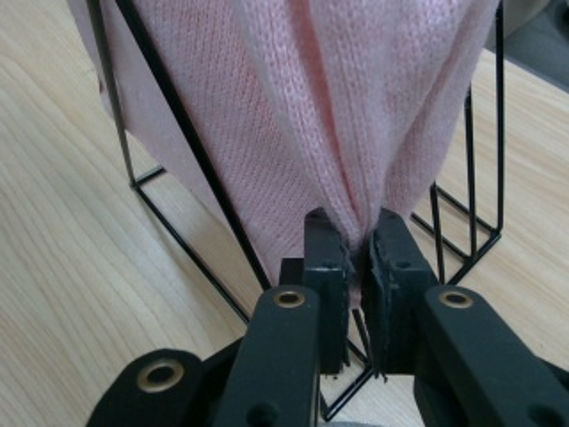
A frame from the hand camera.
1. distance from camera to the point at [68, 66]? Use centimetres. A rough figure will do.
~34 centimetres
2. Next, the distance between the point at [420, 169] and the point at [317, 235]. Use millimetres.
~40 millimetres
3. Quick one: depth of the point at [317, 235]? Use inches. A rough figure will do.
~4 inches
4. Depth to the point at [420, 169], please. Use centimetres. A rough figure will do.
~11 centimetres
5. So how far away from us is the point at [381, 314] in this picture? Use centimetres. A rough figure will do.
~8 centimetres
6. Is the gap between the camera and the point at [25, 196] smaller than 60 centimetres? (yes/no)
yes
